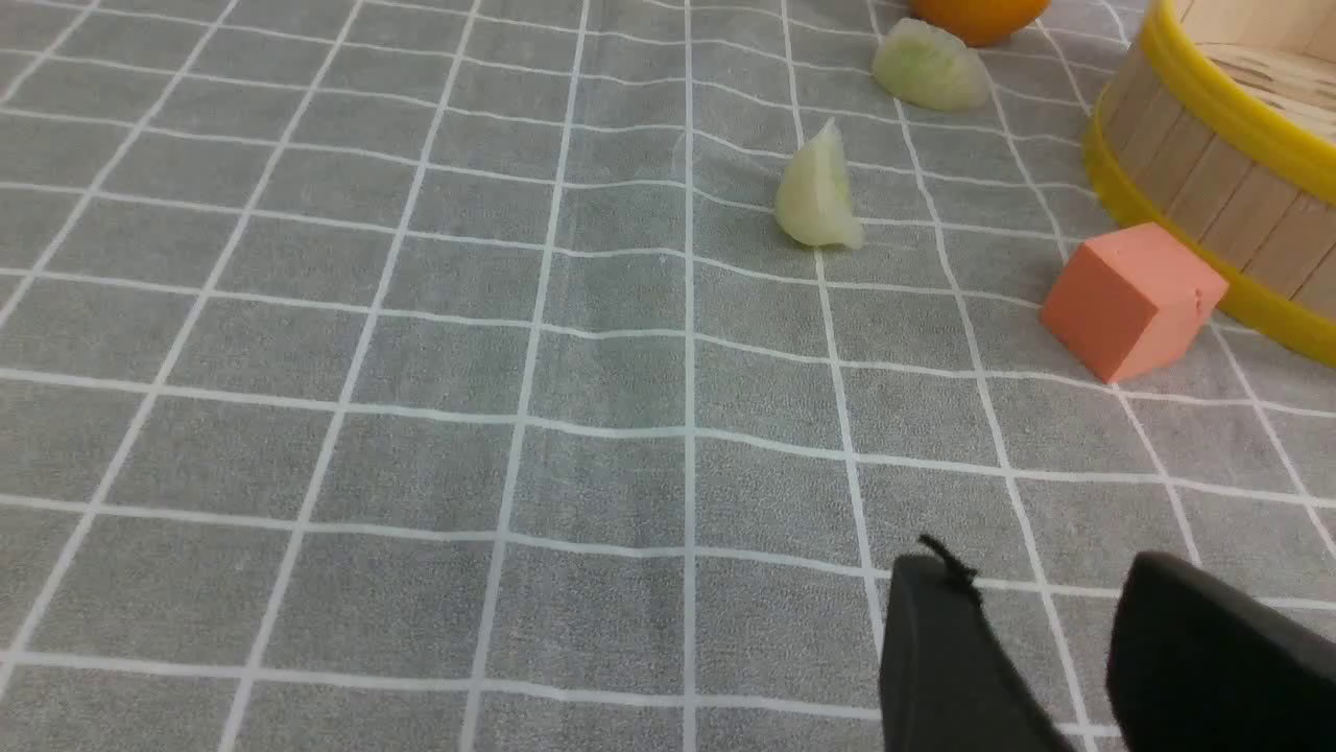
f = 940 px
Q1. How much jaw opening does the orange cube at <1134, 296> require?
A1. 51 millimetres

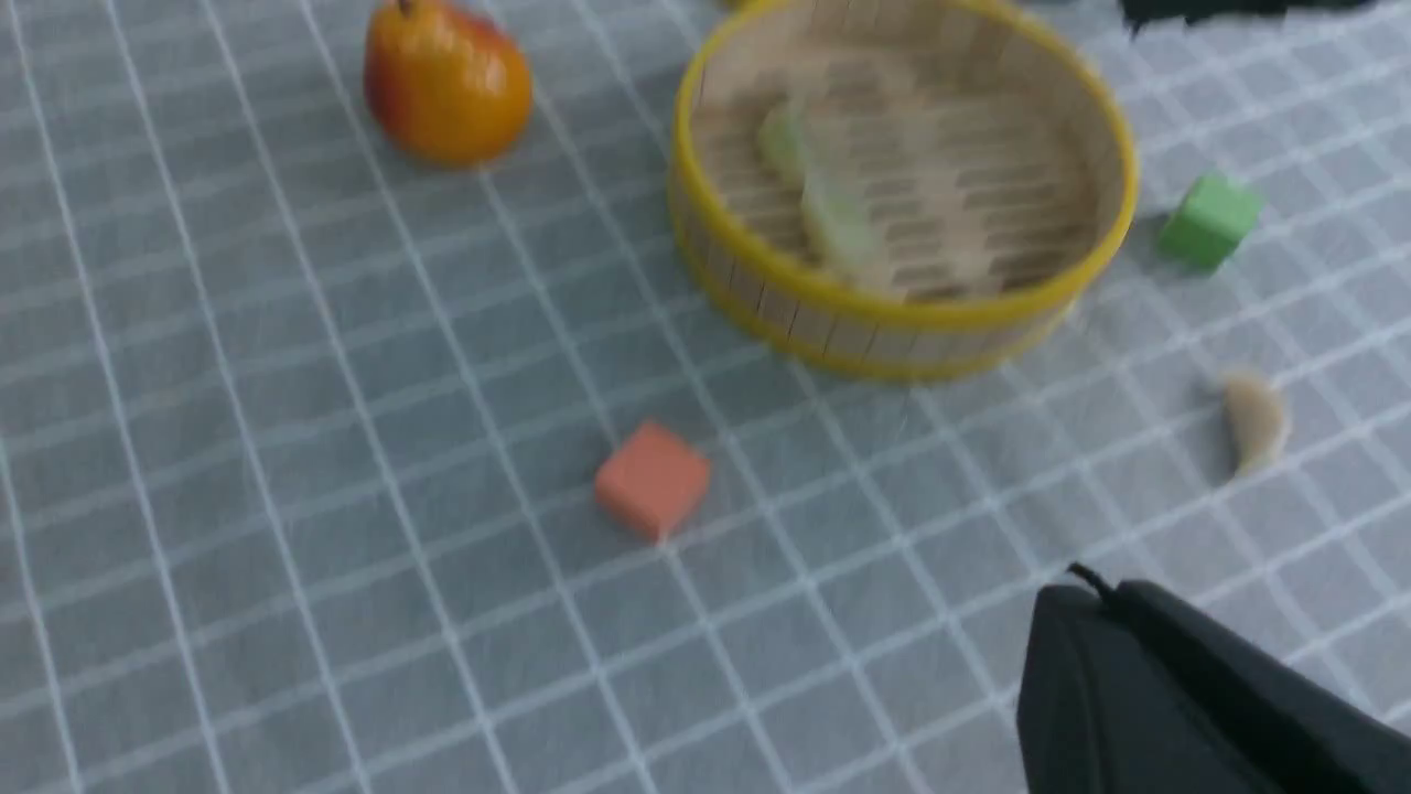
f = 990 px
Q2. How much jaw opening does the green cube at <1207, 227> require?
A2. 35 millimetres

